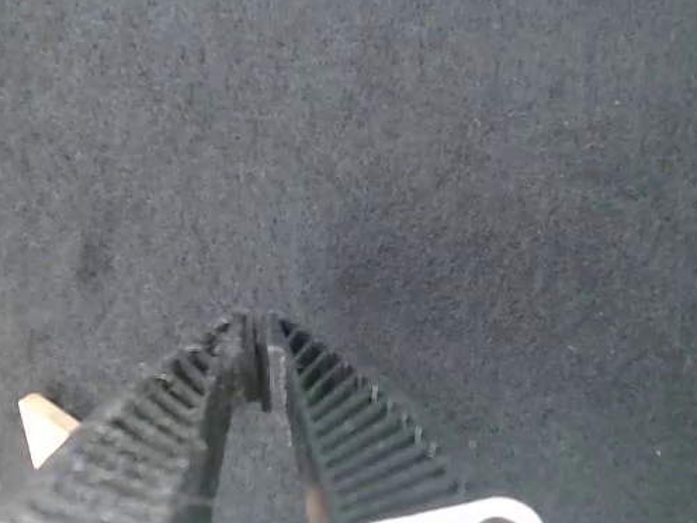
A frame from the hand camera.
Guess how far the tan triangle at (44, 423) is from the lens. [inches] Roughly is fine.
5 inches
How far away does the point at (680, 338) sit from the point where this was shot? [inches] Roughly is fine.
6 inches
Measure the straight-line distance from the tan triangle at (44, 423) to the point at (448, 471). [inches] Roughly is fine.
4 inches
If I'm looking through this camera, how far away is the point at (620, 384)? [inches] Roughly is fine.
6 inches
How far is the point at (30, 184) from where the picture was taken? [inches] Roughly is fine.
6 inches
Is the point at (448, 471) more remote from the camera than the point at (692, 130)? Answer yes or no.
no
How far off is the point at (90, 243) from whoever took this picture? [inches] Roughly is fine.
6 inches
